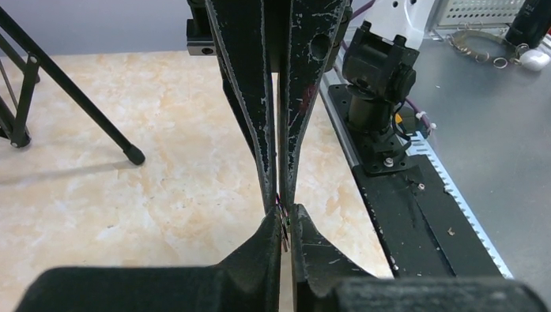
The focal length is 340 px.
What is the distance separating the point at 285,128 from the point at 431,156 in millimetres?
414

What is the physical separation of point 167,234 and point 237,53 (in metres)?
0.309

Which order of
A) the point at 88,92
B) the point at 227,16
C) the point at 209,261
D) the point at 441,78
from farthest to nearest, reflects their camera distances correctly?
the point at 441,78, the point at 88,92, the point at 209,261, the point at 227,16

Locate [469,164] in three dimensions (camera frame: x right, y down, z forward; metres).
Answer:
(0.280, 0.012, 0.479)

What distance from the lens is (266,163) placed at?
145 mm

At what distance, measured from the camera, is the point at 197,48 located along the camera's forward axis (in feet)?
0.596

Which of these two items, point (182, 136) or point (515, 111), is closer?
point (182, 136)

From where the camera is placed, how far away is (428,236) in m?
0.395

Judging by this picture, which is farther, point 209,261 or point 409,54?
point 409,54

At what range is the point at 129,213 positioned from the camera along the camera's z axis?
40.2 centimetres

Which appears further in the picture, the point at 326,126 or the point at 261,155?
the point at 326,126

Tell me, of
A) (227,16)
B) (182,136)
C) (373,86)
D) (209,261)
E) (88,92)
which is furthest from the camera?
(88,92)

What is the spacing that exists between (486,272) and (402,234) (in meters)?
0.096

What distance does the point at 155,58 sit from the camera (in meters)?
0.633

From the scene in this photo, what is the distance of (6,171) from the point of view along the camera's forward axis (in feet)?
1.435

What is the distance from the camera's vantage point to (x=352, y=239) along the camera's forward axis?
0.391 m

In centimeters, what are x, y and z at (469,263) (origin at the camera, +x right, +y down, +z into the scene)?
(21.7, 12.0, 36.9)

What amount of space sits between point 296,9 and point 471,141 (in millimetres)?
495

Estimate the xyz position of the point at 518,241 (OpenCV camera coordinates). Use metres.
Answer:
(0.294, 0.103, 0.394)

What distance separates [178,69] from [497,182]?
0.536m

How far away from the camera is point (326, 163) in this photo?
1.549 feet

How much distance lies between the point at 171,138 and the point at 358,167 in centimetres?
26.7

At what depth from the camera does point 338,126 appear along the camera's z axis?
1.706ft
